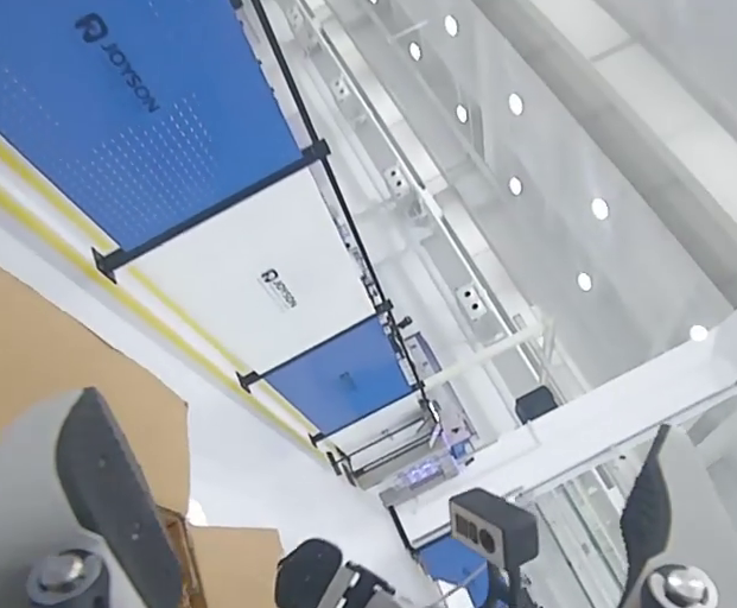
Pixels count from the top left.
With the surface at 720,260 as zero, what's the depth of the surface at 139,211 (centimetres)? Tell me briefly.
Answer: About -274 cm.
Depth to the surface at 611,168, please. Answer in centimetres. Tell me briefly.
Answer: 609 cm.
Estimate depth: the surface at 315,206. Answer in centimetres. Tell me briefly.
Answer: Roughly 288 cm.
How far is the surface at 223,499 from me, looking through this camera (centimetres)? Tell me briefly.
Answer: 265 cm.
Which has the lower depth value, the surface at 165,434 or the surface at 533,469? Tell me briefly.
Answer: The surface at 165,434, I think.
